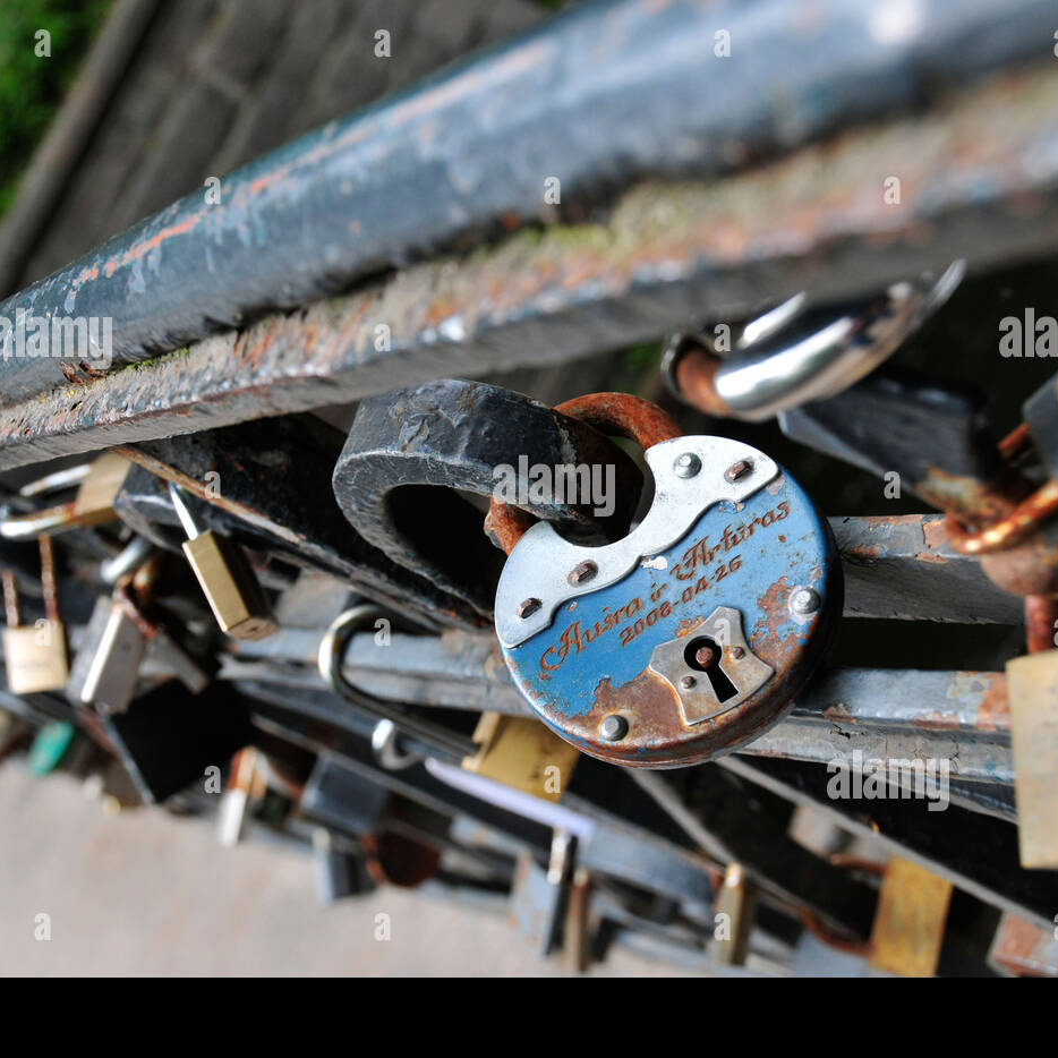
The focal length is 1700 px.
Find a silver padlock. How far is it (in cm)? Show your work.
Location: (36, 639)
Edge pixels: (34, 692), (39, 538)
Size in pixels = √((39 - 34)² + (692 - 538)²) = 154 px
Actual size ≈ 6.6 cm
Depth = focal length × actual size / size in pixels = 1700 × 6.6 / 154 = 72.9 cm
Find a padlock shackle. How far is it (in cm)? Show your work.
Location: (607, 425)
Edge pixels: (486, 534), (648, 401)
Size in pixels = √((648 - 486)² + (534 - 401)²) = 210 px
Actual size ≈ 5.1 cm
Depth = focal length × actual size / size in pixels = 1700 × 5.1 / 210 = 41.3 cm
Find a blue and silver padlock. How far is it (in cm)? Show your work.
Location: (672, 603)
Edge pixels: (557, 732), (784, 472)
Size in pixels = √((784 - 557)² + (732 - 472)²) = 345 px
Actual size ≈ 7.8 cm
Depth = focal length × actual size / size in pixels = 1700 × 7.8 / 345 = 38.4 cm
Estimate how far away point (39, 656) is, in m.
0.727
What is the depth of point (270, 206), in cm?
31.6
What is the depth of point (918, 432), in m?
0.299
